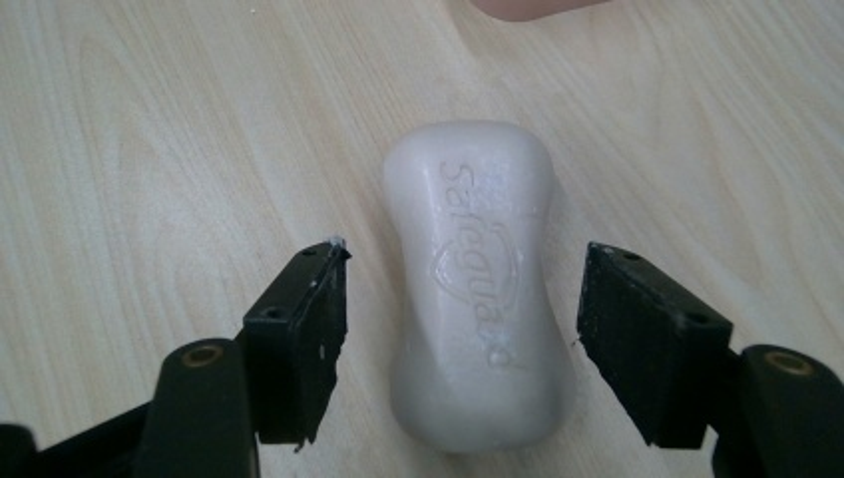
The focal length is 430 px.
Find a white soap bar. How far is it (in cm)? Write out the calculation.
Position in the image: (482, 381)
Edge pixels: (473, 121), (485, 448)
Apparent span = sqrt((485 - 473)**2 + (448 - 121)**2) = 327 px
Physical span ~ 9.0 cm
Distance from the camera = focal length * physical span / apparent span = 430 * 9.0 / 327 = 11.8 cm
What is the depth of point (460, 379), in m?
0.109
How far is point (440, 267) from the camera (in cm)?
11.6
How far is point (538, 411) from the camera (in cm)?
10.9
